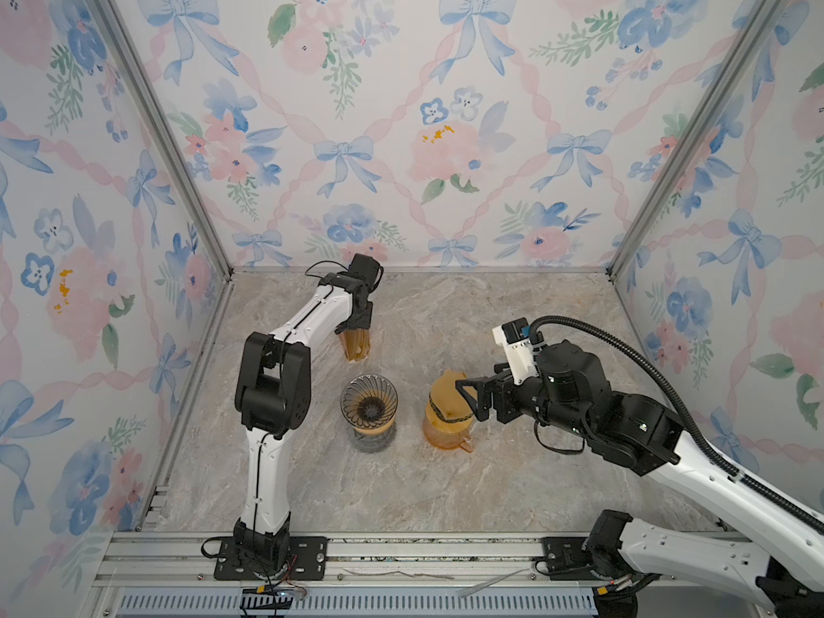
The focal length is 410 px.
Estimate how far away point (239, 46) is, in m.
0.828
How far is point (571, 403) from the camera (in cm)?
50.6
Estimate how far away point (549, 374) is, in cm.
49.8
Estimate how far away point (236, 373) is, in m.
1.011
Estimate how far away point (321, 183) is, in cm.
106.9
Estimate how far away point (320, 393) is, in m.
0.979
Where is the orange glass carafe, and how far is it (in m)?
(450, 440), 0.900 m
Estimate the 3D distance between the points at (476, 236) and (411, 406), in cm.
54.6
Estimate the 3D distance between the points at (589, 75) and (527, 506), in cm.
91.2
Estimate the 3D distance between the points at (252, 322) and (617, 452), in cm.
93.3
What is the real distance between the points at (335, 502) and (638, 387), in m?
0.764
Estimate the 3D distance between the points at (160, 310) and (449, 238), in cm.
78.0
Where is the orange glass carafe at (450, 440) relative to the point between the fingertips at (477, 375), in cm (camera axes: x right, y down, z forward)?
-1.9, 17.6, 20.5
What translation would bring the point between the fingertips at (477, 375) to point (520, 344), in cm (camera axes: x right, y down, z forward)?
4.0, -6.1, -11.0
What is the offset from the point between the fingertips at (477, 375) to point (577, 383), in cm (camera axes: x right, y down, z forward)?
8.0, -2.2, -20.7
